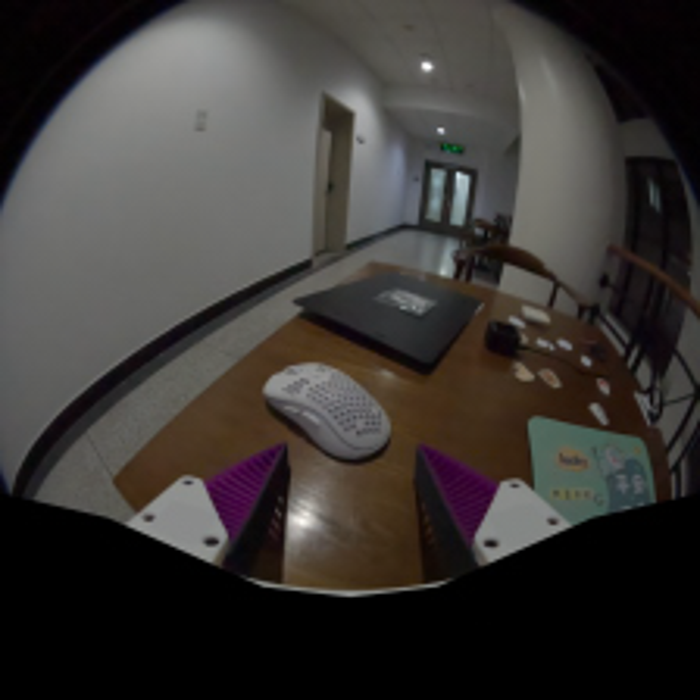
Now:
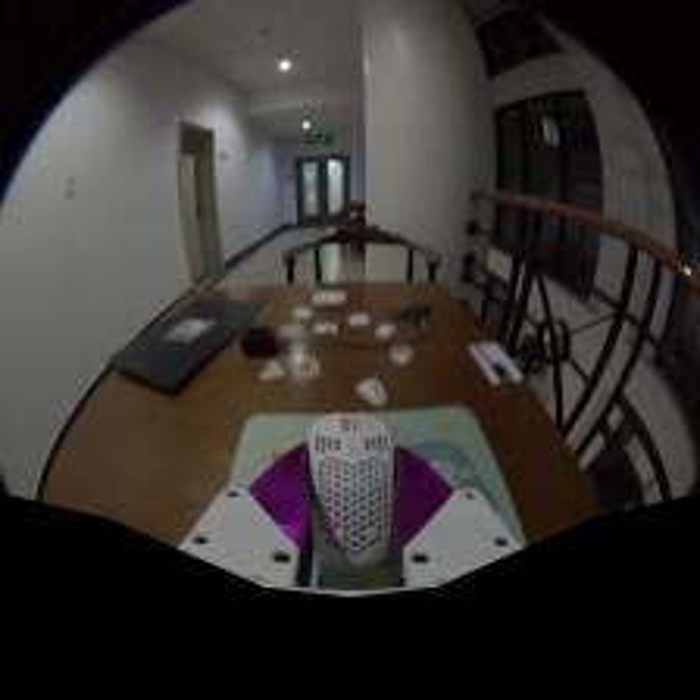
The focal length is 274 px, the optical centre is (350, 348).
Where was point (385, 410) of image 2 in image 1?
[610, 431]
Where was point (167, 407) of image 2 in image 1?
[420, 384]
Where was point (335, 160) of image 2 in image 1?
[464, 173]
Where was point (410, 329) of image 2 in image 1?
[601, 365]
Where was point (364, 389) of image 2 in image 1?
[594, 410]
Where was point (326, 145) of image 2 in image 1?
[457, 155]
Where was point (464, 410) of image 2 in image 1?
[640, 441]
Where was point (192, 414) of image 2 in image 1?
[461, 399]
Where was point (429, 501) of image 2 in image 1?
on the gripper
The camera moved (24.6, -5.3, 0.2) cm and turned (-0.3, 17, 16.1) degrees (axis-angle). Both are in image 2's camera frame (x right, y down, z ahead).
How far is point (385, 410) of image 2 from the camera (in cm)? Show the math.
Same point in image 1: (610, 431)
Lens distortion: too large to triangulate
Depth ~ 31.0 cm
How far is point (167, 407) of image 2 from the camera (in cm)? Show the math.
Same point in image 1: (420, 384)
Lens distortion: too large to triangulate
Depth ~ 30.4 cm
